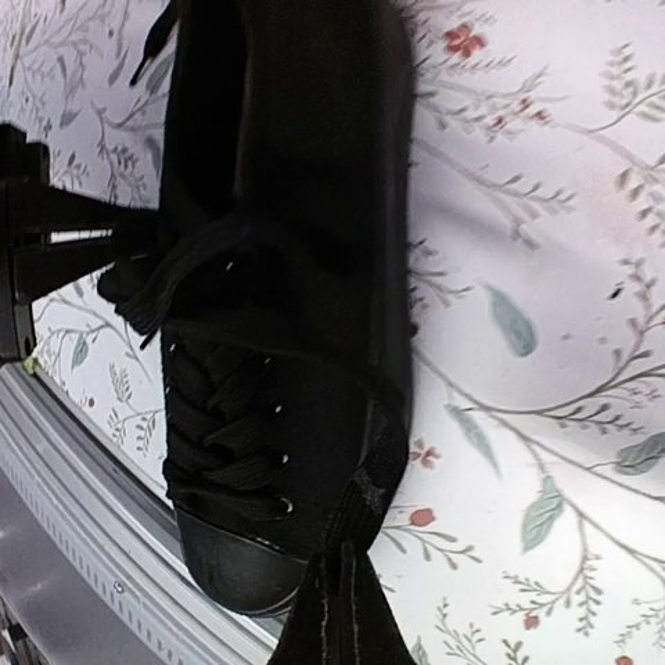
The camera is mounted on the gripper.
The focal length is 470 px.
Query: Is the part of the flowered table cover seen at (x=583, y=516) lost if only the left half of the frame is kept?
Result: Yes.
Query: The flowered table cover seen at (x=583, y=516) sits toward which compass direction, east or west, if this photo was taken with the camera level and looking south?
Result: West.
